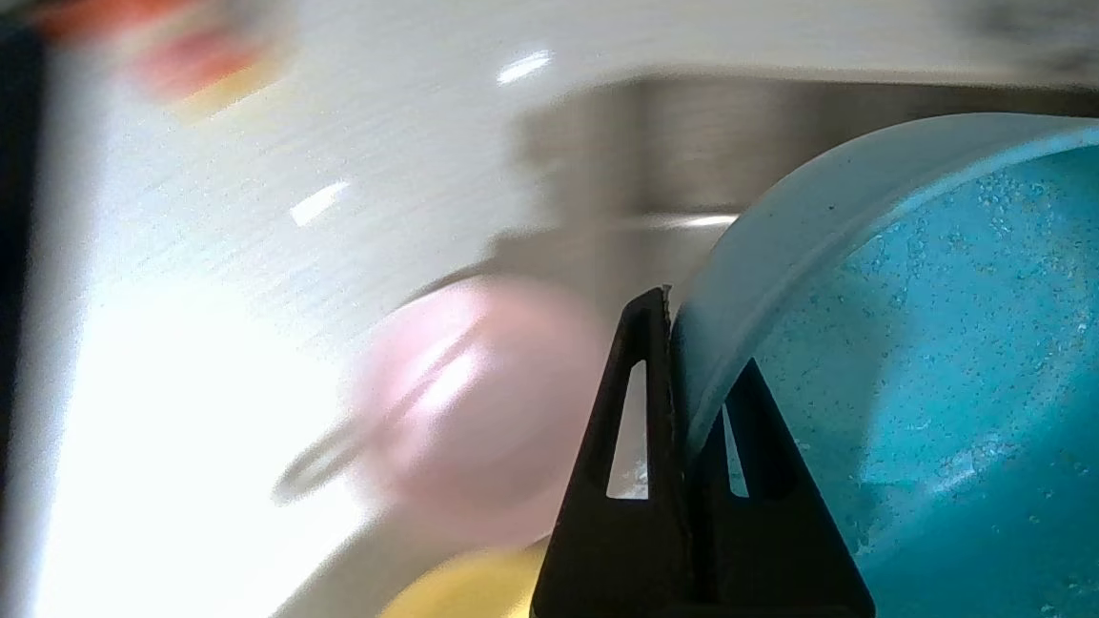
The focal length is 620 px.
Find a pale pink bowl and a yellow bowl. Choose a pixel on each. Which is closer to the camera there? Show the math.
Pale pink bowl: at (484, 361), depth ≈ 32.5 cm
Yellow bowl: at (459, 609), depth ≈ 29.4 cm
Depths: 29.4 < 32.5
Answer: yellow bowl
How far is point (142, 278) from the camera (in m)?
0.320
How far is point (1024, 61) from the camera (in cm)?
39.4
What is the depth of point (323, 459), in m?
0.314
